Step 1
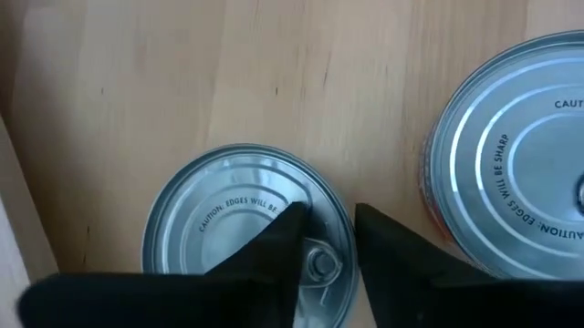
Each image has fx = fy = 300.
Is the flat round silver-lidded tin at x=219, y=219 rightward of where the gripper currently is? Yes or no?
No
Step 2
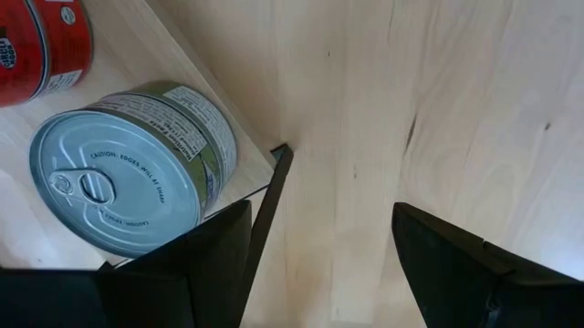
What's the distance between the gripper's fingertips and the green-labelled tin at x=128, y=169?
Approximately 9.5 centimetres
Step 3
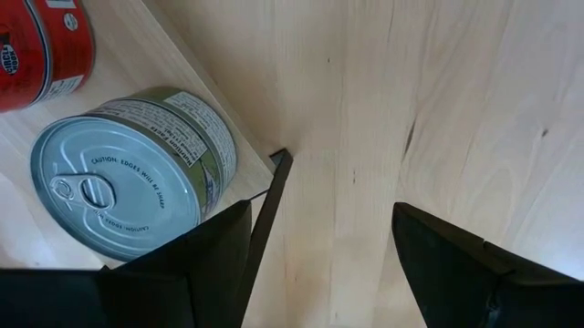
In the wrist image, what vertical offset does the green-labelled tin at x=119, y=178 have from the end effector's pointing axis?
Up: 0.2 centimetres
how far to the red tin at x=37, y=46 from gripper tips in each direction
Left: 13.2 centimetres, up: 6.2 centimetres, forward: 5.2 centimetres
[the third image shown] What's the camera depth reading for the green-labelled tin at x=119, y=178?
Approximately 14.2 centimetres
